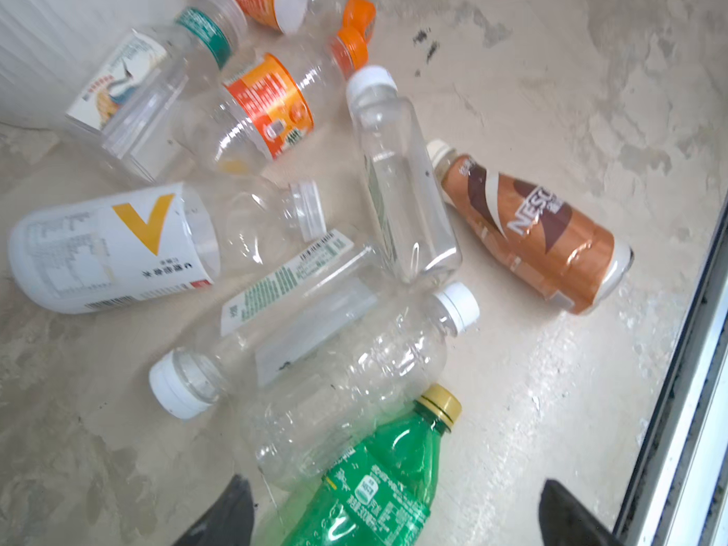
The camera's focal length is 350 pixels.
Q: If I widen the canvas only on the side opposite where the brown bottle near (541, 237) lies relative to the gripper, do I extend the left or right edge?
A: left
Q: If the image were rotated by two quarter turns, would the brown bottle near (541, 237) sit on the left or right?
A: left
